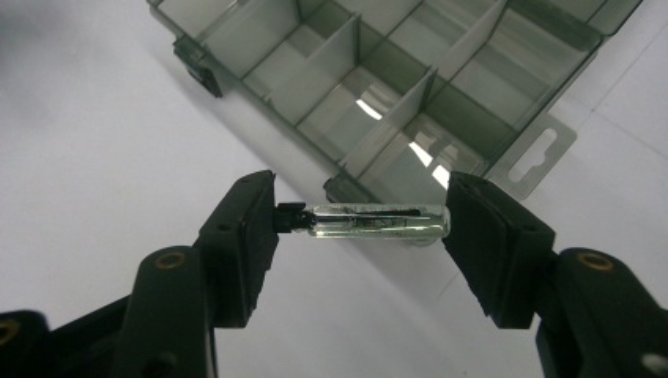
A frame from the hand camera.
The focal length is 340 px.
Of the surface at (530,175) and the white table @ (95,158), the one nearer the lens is the surface at (530,175).
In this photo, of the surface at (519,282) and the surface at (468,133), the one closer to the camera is the surface at (519,282).
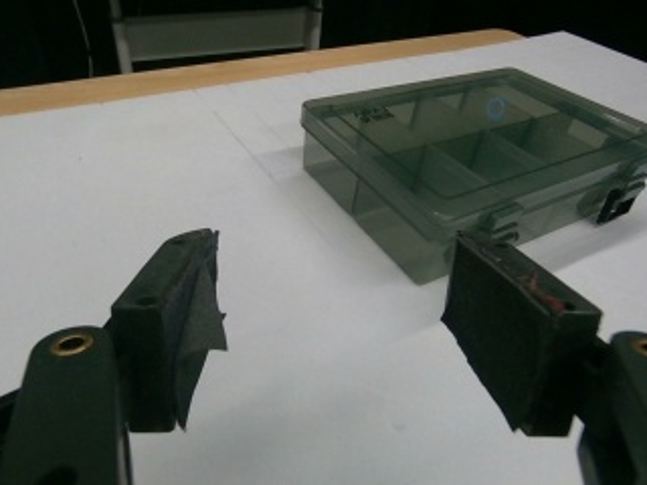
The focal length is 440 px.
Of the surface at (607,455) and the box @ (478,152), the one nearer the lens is the surface at (607,455).
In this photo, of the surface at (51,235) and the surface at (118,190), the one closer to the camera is the surface at (51,235).
